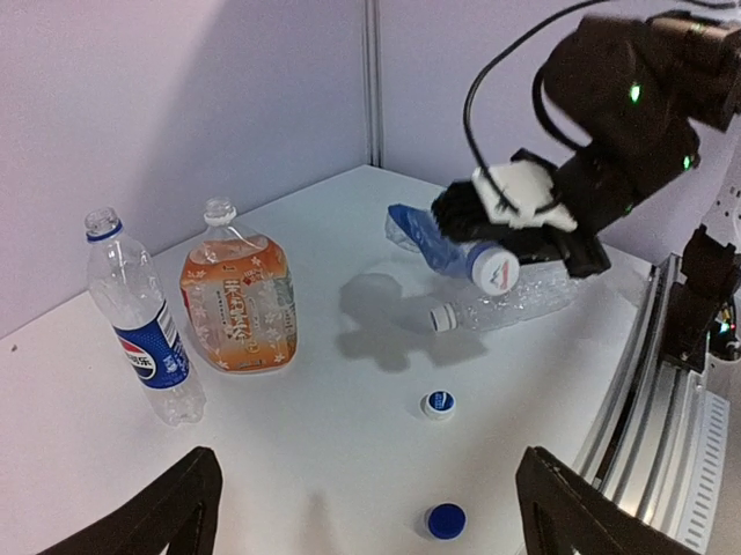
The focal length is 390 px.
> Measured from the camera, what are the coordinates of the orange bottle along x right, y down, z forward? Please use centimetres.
(-12.7, 0.9, 36.5)
